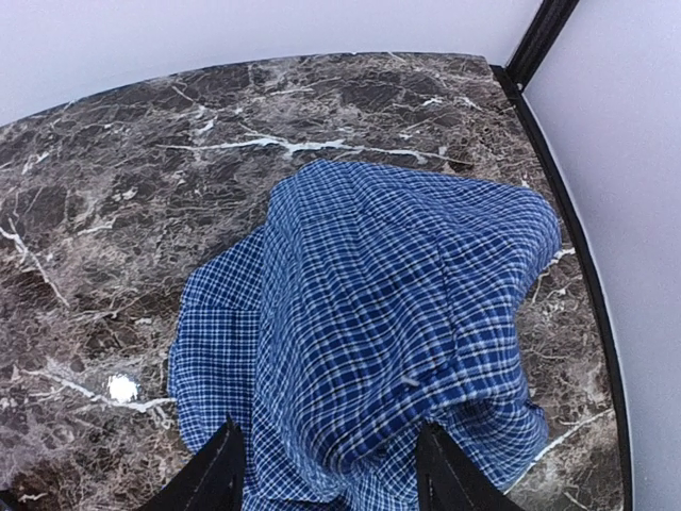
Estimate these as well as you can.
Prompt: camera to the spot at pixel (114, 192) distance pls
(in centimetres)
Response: 32.4

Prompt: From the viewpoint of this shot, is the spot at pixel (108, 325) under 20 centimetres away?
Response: nope

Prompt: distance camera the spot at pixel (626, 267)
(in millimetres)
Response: 308

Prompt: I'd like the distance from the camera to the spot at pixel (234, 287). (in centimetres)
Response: 26.5

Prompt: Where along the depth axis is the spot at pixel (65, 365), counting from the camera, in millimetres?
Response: 263

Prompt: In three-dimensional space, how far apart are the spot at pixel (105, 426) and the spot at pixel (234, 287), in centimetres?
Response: 17.4

